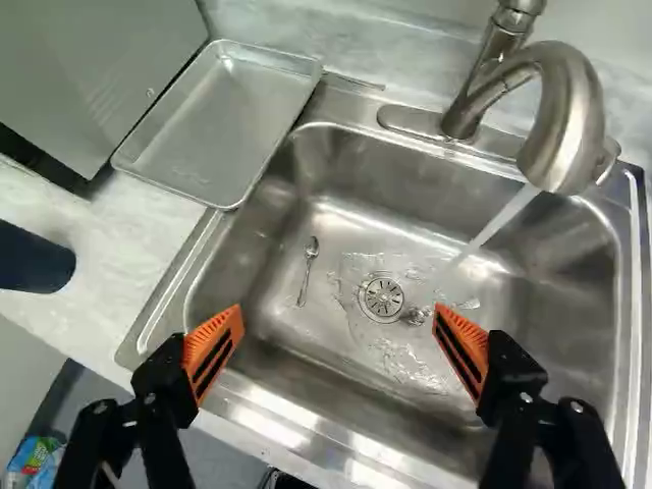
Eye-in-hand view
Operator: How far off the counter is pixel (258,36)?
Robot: Around 1.0 in
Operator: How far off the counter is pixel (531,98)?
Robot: Around 1.4 in
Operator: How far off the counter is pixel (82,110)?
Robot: Around 3.7 in
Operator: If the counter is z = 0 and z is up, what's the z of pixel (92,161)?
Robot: Around 1.8 in
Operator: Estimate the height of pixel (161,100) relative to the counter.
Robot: Around 0.9 in
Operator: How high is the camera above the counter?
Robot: Around 12.7 in
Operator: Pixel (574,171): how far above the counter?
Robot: Around 7.1 in
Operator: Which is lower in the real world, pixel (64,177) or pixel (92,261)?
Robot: Pixel (92,261)
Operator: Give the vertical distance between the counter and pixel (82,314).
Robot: Around 0.0 in
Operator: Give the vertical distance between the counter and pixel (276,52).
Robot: Around 0.8 in
